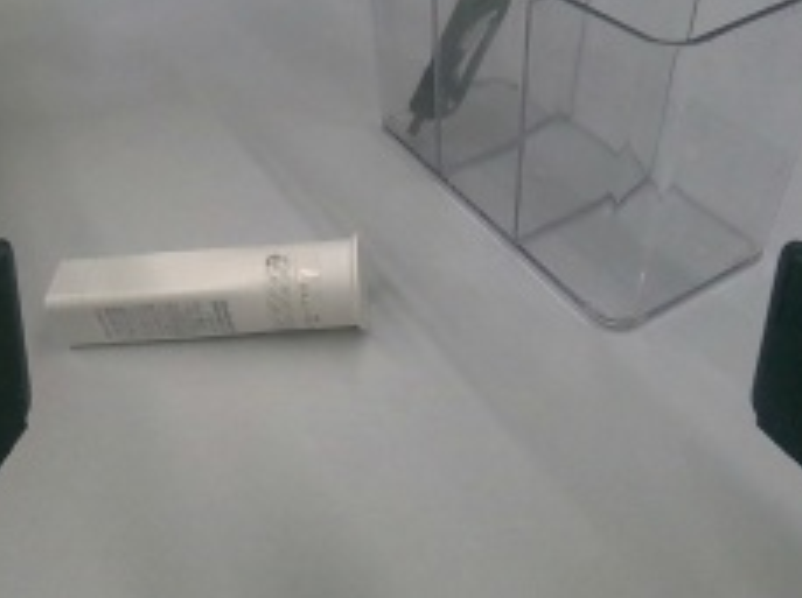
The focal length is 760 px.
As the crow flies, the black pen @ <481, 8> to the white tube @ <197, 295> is 10.6 cm.
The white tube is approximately 2.2 cm in width.
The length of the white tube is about 8.6 cm.
